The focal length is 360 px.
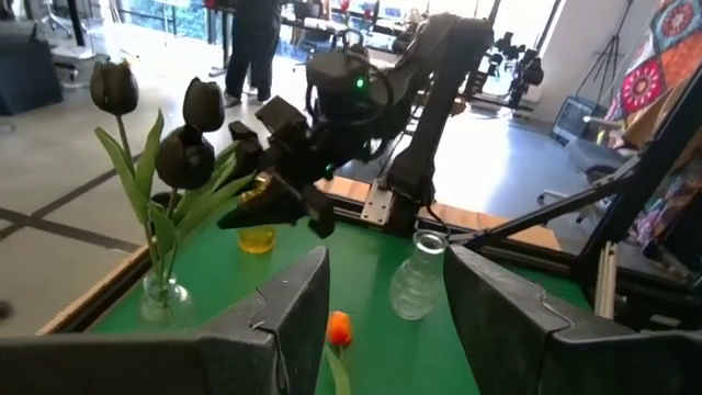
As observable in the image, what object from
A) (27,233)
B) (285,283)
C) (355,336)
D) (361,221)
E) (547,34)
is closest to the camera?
(285,283)

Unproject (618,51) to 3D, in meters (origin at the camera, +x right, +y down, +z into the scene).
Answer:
(3.361, -1.915, 4.486)

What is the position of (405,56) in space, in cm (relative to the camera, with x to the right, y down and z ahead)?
(7.1, -20.3, 49.7)

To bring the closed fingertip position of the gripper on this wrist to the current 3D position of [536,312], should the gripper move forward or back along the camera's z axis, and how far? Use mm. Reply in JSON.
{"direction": "back", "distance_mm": 45}

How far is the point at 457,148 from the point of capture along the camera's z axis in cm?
355.7

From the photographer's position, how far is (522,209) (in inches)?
105.99

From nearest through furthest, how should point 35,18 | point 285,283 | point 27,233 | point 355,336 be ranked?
point 285,283 < point 355,336 < point 27,233 < point 35,18

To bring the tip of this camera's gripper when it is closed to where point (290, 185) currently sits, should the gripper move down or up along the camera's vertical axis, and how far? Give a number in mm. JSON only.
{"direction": "up", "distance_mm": 34}

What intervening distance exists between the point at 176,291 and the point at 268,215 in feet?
0.432

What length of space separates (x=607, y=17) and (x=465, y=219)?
16.824 ft

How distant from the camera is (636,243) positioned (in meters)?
2.599

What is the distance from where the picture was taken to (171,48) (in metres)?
4.691

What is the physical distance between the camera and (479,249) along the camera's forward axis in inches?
27.71

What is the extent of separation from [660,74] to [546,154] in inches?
51.66

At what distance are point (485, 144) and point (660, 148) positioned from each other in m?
3.414

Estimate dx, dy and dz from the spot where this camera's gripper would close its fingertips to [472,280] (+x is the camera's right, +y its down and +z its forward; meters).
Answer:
(0.018, 0.000, -0.025)

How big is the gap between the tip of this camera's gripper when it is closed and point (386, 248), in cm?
57.2

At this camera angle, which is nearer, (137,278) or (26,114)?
(137,278)

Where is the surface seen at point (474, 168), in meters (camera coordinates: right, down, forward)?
(1.077, -0.294, 3.197)

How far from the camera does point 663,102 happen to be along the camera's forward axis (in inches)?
91.83

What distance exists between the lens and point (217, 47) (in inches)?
183.78

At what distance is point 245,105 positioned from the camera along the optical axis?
351.8 cm

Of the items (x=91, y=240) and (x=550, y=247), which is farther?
(x=91, y=240)

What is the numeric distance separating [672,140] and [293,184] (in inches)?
22.80

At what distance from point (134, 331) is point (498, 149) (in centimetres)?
380.6

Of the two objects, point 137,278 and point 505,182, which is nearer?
point 137,278

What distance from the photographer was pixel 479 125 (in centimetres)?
434.0
